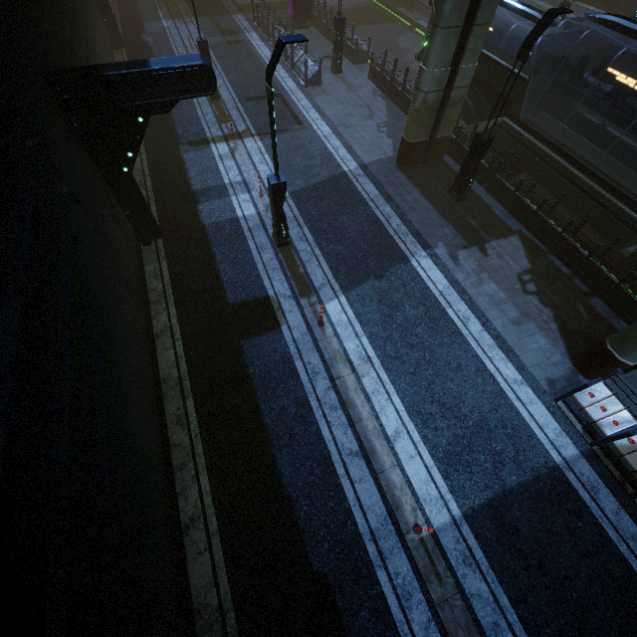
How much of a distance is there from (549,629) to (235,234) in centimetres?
1288

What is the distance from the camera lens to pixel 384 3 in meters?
28.7

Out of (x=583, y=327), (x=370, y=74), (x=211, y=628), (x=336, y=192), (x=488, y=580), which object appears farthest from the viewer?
(x=370, y=74)

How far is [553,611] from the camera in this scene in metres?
6.24

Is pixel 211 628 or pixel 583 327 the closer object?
pixel 211 628

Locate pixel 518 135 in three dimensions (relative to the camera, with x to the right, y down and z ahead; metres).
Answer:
(8.06, -7.37, 12.86)

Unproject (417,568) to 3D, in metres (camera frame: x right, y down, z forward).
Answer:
(2.04, 5.15, 6.55)

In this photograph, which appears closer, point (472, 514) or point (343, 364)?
point (472, 514)

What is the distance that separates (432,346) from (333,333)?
2902 mm

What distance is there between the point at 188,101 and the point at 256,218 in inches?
392

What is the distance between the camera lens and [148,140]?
1458cm

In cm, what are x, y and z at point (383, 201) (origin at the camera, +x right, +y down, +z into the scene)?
(262, -470, 1280)

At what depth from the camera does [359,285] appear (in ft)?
34.3

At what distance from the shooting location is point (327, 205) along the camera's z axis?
12555mm

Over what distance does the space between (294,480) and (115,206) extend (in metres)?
9.76

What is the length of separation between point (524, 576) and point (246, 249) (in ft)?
36.9

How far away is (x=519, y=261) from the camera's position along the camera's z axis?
11.3m

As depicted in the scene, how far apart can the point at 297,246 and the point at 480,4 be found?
30.7 feet

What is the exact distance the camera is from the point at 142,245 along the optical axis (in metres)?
11.0

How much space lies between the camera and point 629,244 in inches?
423

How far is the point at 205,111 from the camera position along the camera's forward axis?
52.9ft

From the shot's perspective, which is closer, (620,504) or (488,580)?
(488,580)

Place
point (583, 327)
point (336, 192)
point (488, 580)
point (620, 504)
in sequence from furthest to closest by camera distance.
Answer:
point (336, 192)
point (583, 327)
point (620, 504)
point (488, 580)
